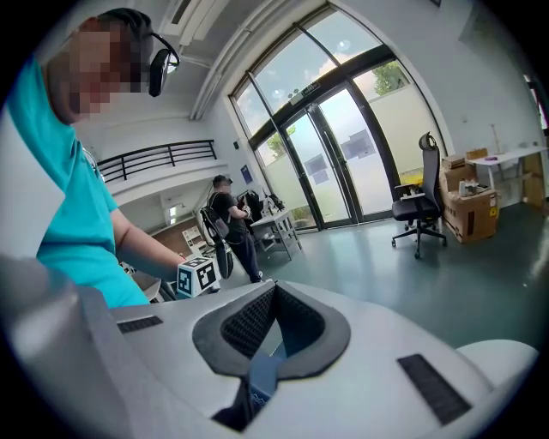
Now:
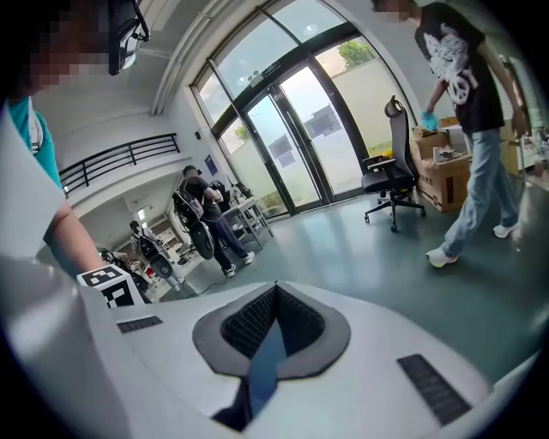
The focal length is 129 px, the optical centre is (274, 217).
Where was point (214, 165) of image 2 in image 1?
[249, 174]
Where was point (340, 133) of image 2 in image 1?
[375, 157]
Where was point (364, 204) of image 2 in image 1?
[391, 227]
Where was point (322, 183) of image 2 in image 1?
[353, 202]
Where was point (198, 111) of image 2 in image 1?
[237, 122]
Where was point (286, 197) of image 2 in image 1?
[316, 212]
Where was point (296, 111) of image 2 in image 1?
[333, 131]
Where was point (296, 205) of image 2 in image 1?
[325, 221]
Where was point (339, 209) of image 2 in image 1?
[367, 230]
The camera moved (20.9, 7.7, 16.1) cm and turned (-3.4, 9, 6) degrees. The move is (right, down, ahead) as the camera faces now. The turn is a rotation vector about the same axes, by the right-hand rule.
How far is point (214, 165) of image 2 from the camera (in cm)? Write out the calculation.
Same point in image 1: (249, 174)
Lens distortion: too large to triangulate
Depth by eye ~ 284.9 cm
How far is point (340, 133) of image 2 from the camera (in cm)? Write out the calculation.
Same point in image 1: (375, 157)
Lens distortion: too large to triangulate
Depth by eye ~ 170.4 cm
